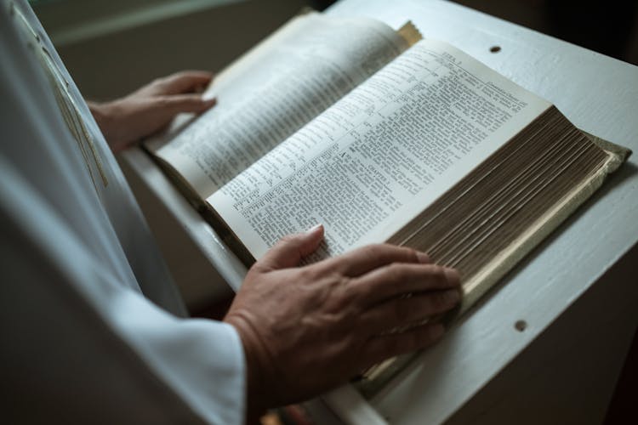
distance from camera to the open book @ <381, 149> - 52.1 centimeters.
